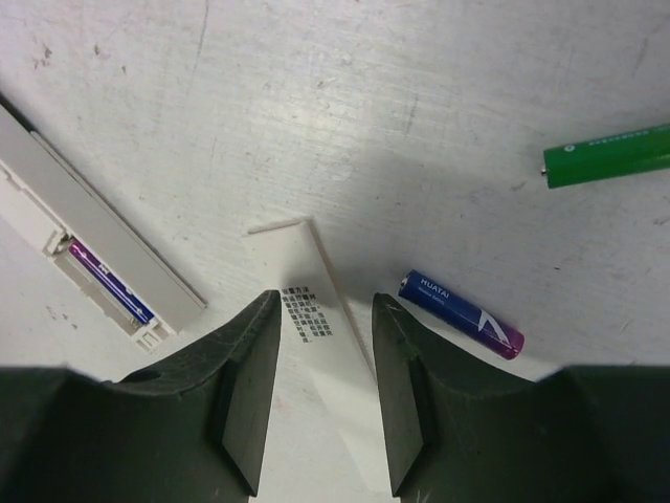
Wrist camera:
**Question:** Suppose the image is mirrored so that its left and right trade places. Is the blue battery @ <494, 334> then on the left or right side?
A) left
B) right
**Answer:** A

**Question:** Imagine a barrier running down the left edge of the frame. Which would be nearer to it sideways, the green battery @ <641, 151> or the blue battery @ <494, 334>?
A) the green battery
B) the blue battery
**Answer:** B

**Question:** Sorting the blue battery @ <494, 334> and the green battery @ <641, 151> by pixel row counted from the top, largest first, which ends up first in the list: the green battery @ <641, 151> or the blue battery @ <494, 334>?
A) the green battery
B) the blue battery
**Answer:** B

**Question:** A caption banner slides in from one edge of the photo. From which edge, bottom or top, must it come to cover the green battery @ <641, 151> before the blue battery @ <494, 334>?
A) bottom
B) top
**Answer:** B

